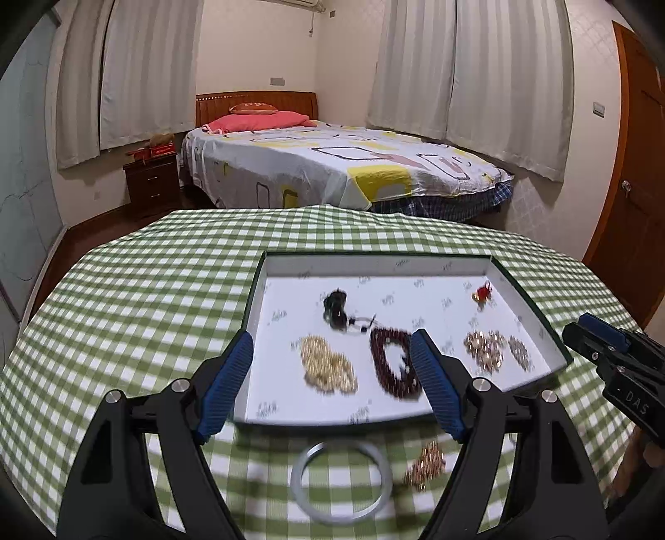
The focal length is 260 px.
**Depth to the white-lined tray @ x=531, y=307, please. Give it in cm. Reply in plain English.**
Around 24.7 centimeters.

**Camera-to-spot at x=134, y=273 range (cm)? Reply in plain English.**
The depth is 30.2 centimeters.

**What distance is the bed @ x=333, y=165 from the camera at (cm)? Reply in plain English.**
About 58.0 centimeters from the camera.

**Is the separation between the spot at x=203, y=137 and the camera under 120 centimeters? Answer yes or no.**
no

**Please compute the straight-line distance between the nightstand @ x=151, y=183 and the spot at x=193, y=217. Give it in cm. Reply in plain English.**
161.9 centimeters

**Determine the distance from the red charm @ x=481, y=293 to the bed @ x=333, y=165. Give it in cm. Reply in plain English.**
44.2 centimeters or so.

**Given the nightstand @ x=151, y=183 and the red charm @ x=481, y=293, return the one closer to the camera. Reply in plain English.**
The red charm sits closer.

